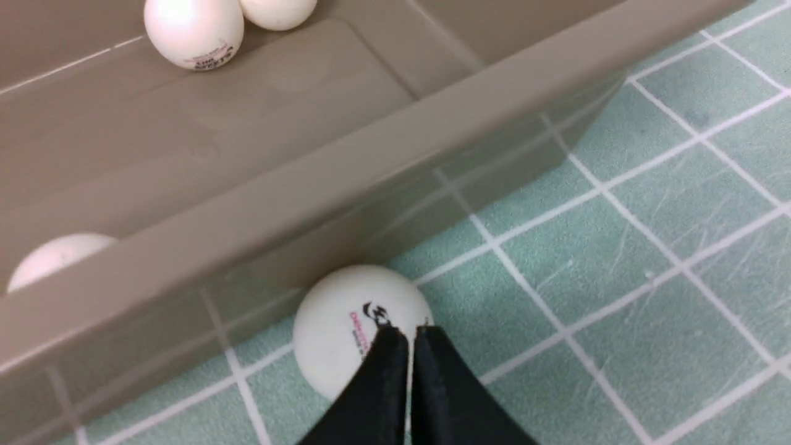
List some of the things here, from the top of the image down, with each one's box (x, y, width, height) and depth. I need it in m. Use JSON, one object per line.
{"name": "white ping pong ball", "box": [144, 0, 100, 70], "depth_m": 0.231}
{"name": "white ping pong ball", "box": [7, 233, 110, 61], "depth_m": 0.162}
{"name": "white ping pong ball", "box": [293, 265, 140, 135], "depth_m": 0.146}

